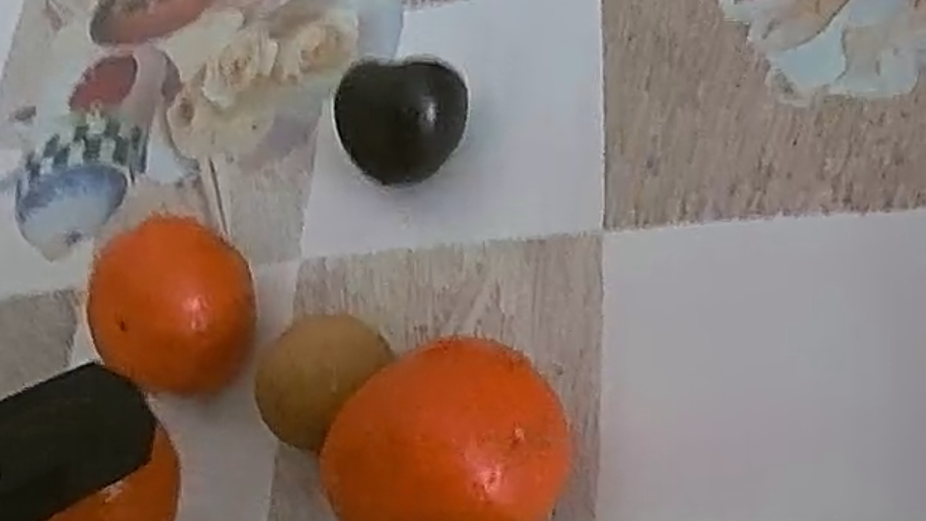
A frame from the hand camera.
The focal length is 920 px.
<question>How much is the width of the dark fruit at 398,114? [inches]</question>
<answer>Best guess: 1.0 inches.</answer>
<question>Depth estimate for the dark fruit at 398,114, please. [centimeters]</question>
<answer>About 17.3 centimeters.</answer>
